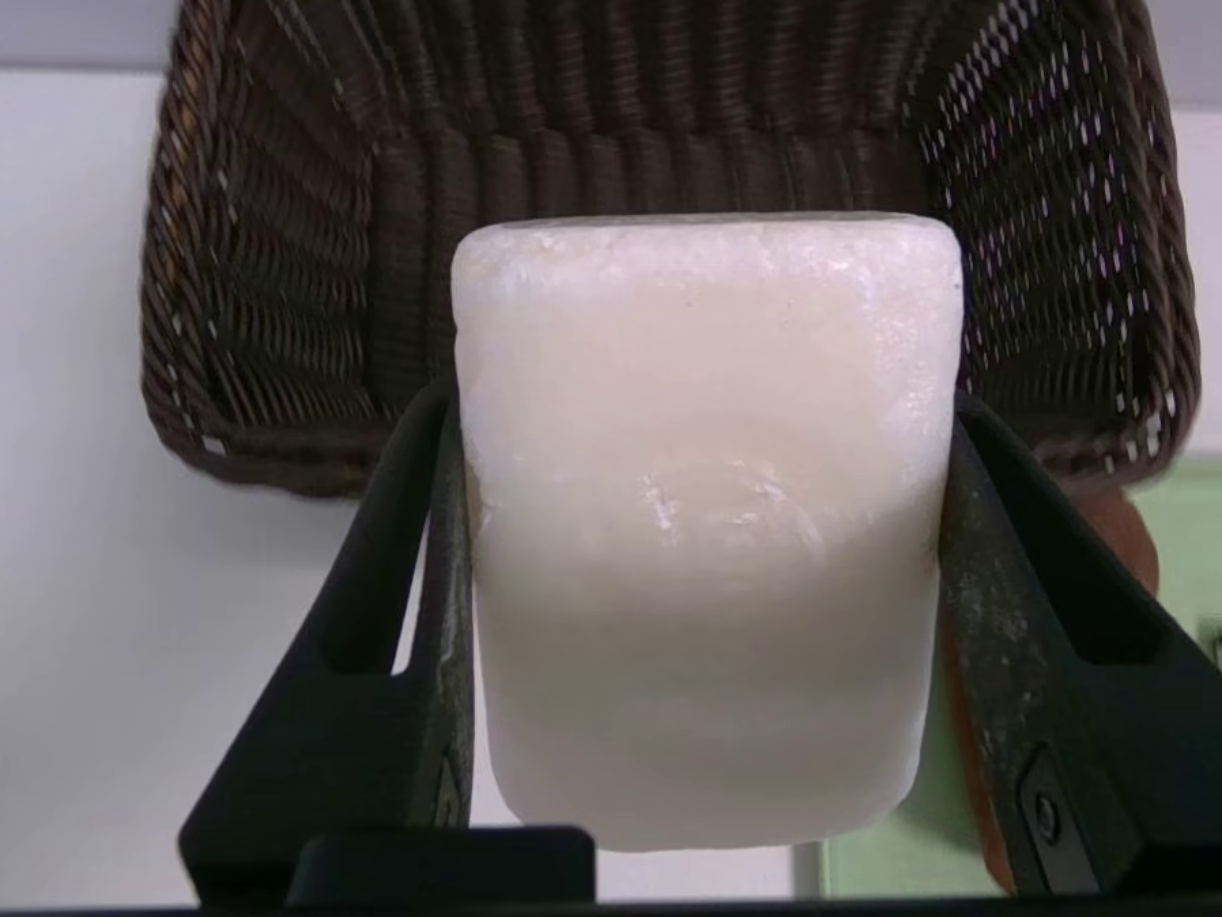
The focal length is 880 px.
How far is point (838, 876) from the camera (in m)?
0.297
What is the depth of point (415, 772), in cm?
7.4
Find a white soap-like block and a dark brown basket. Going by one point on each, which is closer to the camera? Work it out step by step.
White soap-like block: pixel (705, 357), depth: about 10.8 cm
Dark brown basket: pixel (438, 85), depth: about 35.0 cm
Depths: 10.8 < 35.0
Closer to the camera: white soap-like block
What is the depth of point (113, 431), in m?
0.337
